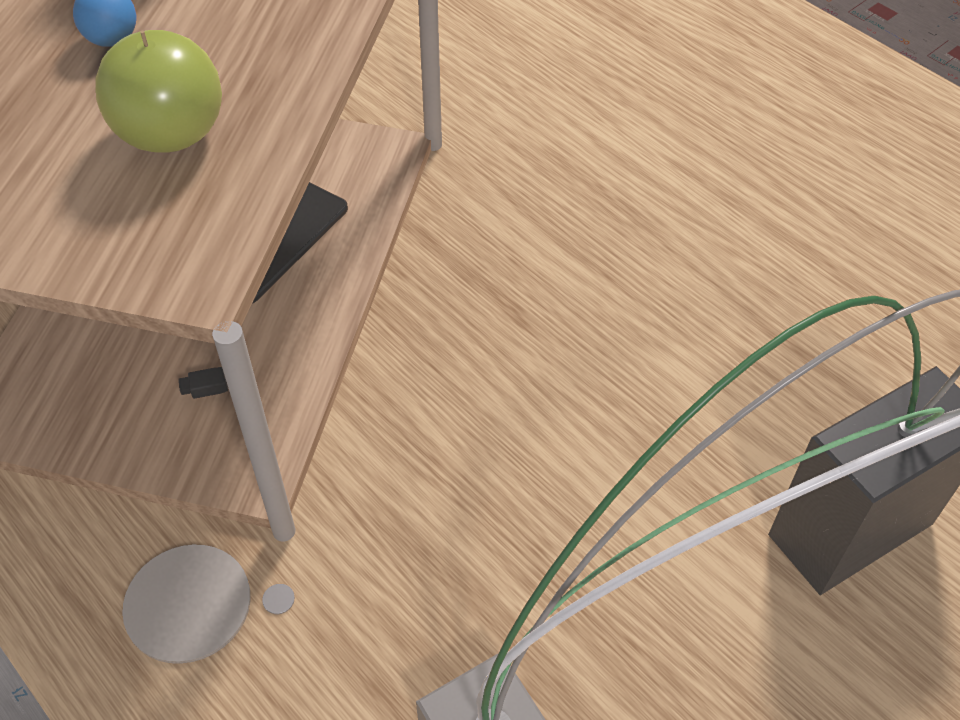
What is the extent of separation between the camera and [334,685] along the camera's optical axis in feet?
2.513

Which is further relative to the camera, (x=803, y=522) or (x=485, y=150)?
(x=485, y=150)

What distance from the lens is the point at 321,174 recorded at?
105.0 centimetres

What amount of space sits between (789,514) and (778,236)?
32.4cm

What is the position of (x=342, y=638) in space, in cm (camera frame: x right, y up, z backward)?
(-9.7, -19.7, -78.7)

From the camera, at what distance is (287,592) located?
2.642ft

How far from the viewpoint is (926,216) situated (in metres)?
1.039

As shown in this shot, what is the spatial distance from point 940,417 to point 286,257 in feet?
1.806

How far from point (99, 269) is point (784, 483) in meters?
0.528

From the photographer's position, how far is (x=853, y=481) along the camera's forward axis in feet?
2.321

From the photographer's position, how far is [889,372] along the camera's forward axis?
930 millimetres

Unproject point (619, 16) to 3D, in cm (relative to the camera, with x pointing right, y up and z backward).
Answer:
(15.3, 37.8, -122.1)

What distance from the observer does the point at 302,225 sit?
3.276 ft

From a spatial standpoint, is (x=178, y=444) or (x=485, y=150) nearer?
(x=178, y=444)

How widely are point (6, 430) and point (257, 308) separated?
0.221 m

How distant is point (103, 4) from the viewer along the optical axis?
769 mm

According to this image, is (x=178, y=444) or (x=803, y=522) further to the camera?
(x=178, y=444)
